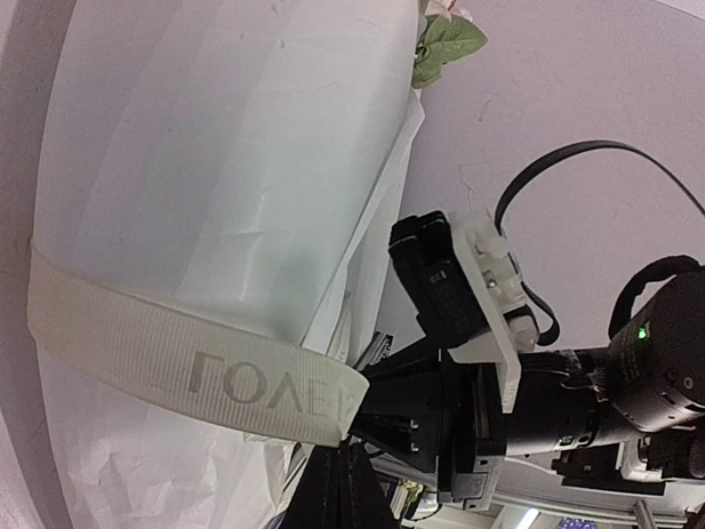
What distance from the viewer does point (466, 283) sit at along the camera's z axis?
0.478ft

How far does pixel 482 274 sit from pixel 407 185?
0.544 meters

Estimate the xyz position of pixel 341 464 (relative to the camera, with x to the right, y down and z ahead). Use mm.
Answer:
(-2, 45, 79)

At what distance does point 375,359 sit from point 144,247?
650mm

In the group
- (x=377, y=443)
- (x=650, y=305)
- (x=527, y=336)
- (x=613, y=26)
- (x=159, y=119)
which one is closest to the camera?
(x=159, y=119)

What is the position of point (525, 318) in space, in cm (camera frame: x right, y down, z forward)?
(7.6, 2.4, 15.9)

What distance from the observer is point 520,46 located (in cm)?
55.6

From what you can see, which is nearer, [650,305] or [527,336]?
[650,305]

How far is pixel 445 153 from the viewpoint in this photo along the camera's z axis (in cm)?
63.8

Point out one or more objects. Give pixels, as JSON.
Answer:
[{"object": "lettered ribbon", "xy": [159, 339]}]

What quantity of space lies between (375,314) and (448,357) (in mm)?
489

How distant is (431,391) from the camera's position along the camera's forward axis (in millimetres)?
179

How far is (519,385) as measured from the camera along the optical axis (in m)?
0.173

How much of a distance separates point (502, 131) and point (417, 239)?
55.1cm

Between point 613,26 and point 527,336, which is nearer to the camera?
point 527,336

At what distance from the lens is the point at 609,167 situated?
21.78 inches

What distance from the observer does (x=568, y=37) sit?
524 mm

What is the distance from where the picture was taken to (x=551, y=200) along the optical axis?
60.0 centimetres
